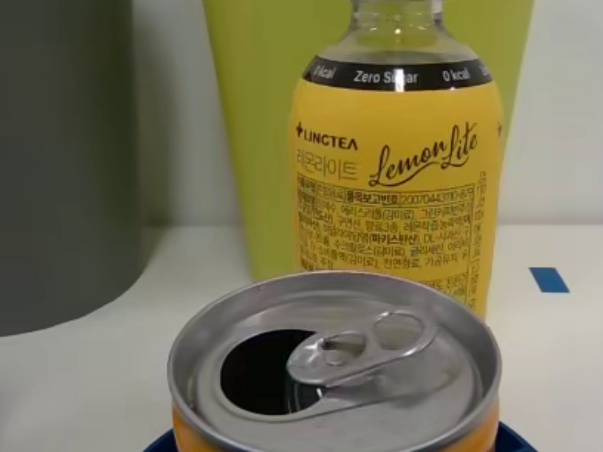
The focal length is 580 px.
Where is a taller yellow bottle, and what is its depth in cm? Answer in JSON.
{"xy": [404, 145], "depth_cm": 14.4}
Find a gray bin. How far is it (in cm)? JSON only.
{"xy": [61, 175], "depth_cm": 32.1}
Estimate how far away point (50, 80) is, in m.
0.298
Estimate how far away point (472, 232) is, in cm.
16.0
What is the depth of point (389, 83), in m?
0.144
